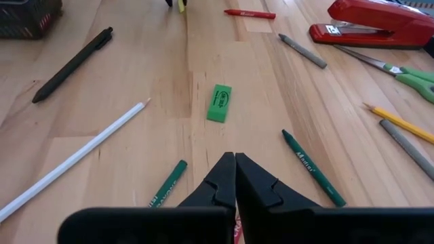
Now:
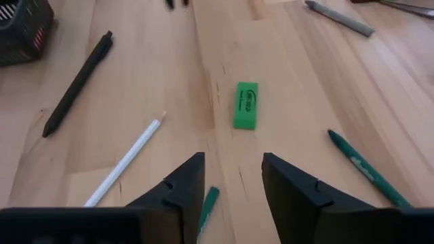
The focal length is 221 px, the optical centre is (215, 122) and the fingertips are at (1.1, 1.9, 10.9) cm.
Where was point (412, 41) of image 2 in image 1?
[355, 78]
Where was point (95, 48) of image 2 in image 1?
[94, 39]
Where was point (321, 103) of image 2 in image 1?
[280, 110]
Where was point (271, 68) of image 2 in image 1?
[244, 78]
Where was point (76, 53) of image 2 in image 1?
[76, 41]
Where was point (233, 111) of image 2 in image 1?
[208, 106]
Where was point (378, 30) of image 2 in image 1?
[330, 65]
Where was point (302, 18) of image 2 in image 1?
[274, 46]
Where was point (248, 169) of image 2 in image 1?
[213, 150]
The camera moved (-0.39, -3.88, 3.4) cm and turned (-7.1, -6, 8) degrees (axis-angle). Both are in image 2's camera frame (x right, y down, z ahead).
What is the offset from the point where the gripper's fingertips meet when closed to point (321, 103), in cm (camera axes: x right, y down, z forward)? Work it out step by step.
Match in image 1: (280, 110)
Lens distortion: small
Without the rotation = (280, 110) rotated by (7.1, 6, -8) degrees = (303, 70)
Disparity in y = 70 - 103 = -33 px
Pixels from centre = 70 - 122 = -52 px
Depth = (focal length * move down - pixels from centre * move ahead) / disparity = (221 * (-3.88) - (-52) * 3.4) / (-33) = (-857.48 - (-176.8)) / (-33) = -680.68 / (-33) = 20.6 cm
Right of the camera = (x - centre x) * depth / focal length = (321 - 215) * 20.6 / 221 = 9.9 cm
Down from the camera = (y - centre y) * depth / focal length = (103 - 122) * 20.6 / 221 = -1.8 cm
From the fingertips = (right, down, depth) - fingertips = (9.9, -1.8, 20.6) - (1.1, 1.9, 10.9) = (8.8, -3.7, 9.7) cm
Would closing now pinch that exact spot? no
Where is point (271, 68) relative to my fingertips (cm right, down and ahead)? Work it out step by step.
Match in image 1: (244, 78)
Lens distortion: small
Without the rotation = (244, 78) rotated by (7.1, 6, -8) degrees = (261, 42)
Disparity in y = 42 - 68 = -26 px
Pixels from centre = 42 - 122 = -80 px
Depth = (focal length * move down - pixels from centre * move ahead) / disparity = (221 * (-3.88) - (-80) * 3.4) / (-26) = (-857.48 - (-272)) / (-26) = -585.48 / (-26) = 22.5 cm
Right of the camera = (x - centre x) * depth / focal length = (271 - 215) * 22.5 / 221 = 5.7 cm
Down from the camera = (y - centre y) * depth / focal length = (68 - 122) * 22.5 / 221 = -5.5 cm
From the fingertips = (right, down, depth) - fingertips = (5.7, -5.5, 22.5) - (1.1, 1.9, 10.9) = (4.6, -7.4, 11.6) cm
Would closing now pinch that exact spot? no
